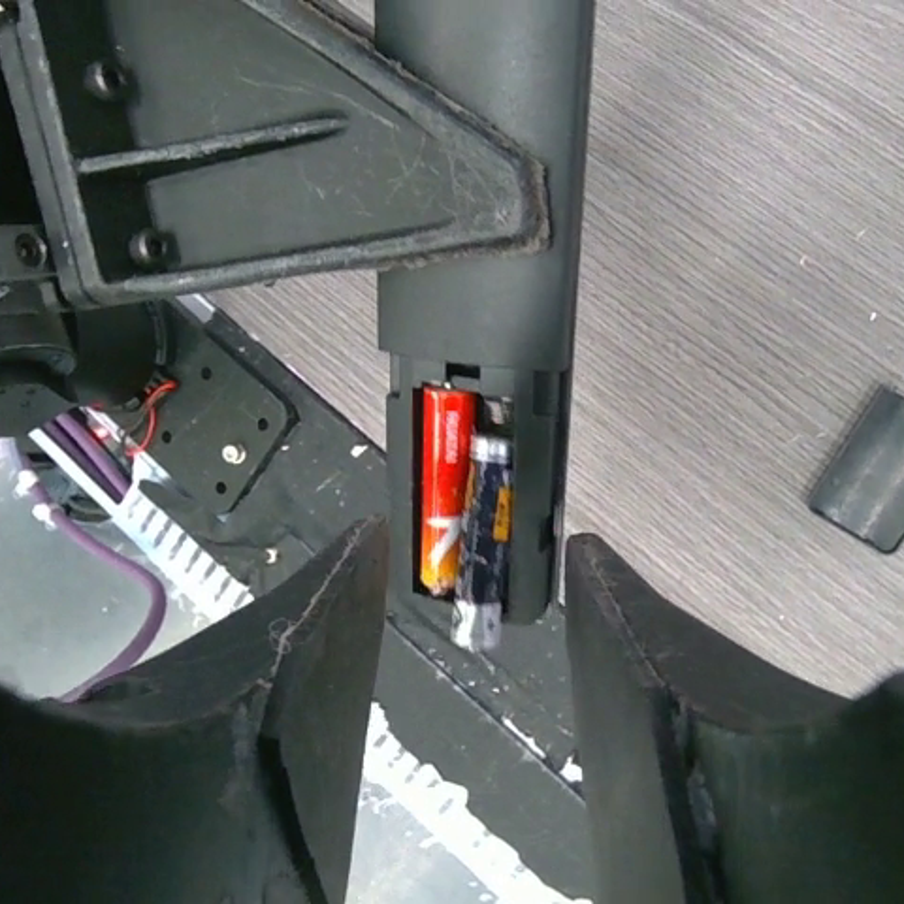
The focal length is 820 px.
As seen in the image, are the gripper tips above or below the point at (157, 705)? Above.
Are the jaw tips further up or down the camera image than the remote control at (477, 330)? Down.
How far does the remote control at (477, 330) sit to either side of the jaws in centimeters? Right by 0.1 cm.
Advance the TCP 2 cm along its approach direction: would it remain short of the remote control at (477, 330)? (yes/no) Yes.
